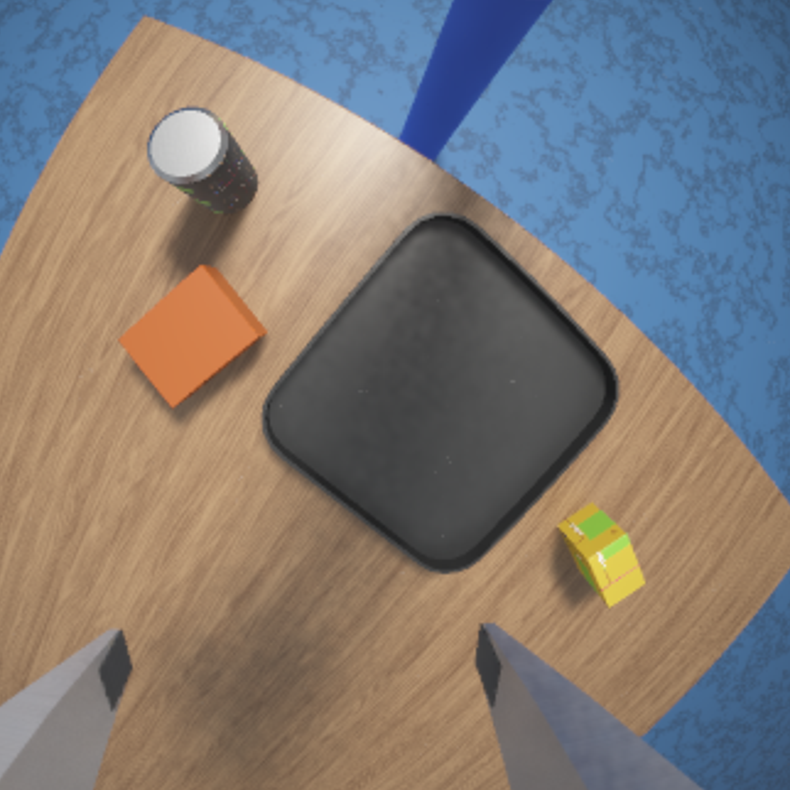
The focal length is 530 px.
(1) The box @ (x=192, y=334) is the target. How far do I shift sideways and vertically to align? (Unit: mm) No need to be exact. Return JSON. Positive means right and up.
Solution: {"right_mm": -94, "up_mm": 74}
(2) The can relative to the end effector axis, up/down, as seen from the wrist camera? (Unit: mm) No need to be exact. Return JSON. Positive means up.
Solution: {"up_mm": 188}
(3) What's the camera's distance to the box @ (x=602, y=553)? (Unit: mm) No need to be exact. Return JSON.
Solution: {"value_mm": 409}
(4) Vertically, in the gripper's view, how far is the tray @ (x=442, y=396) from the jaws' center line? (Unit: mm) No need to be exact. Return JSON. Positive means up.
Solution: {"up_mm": 18}
